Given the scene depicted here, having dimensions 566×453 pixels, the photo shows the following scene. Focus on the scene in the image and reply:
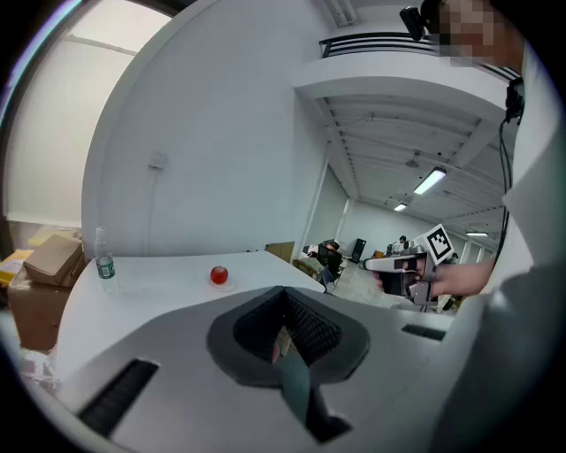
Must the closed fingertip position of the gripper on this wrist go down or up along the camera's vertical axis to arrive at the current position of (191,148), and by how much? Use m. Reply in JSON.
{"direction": "up", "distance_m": 0.464}

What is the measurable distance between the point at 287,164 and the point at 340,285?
3.019m

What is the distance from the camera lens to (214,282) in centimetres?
51.9

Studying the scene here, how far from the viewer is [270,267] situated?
0.829 m

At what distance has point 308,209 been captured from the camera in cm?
202.6

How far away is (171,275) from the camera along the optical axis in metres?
0.455

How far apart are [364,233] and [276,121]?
5480 mm

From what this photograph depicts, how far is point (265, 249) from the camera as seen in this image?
1.398 meters

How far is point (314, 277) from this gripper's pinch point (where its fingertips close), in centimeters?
162.9

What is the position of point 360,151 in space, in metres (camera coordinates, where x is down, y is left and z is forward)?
(-1.469, -1.549, 2.304)

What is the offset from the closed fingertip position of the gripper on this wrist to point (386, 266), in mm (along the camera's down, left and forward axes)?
(32, -196, 109)

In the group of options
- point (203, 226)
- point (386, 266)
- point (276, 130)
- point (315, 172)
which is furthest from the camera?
point (315, 172)

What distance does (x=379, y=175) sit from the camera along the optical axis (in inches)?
115.66

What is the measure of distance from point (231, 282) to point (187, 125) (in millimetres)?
839

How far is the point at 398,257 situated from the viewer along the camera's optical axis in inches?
8.47

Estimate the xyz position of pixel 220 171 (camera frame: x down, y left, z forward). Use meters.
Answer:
(-0.336, 0.405, 0.770)

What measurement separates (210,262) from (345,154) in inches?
120.06

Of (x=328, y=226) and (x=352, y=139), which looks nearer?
(x=352, y=139)

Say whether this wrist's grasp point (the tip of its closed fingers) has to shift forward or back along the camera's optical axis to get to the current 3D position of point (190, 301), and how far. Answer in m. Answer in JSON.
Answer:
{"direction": "forward", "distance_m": 0.271}

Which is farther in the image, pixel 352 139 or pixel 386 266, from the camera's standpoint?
pixel 352 139

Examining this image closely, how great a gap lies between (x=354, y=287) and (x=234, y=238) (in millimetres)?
3272

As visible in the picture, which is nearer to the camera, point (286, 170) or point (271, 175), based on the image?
point (271, 175)

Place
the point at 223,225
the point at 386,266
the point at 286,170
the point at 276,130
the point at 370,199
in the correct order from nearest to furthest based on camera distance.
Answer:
1. the point at 386,266
2. the point at 223,225
3. the point at 276,130
4. the point at 286,170
5. the point at 370,199

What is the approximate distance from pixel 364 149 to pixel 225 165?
2.602 m

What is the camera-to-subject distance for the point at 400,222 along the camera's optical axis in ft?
14.086

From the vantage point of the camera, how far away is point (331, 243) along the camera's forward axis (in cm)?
477.6

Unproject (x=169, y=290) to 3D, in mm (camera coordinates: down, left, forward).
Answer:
(253, 433, 379)
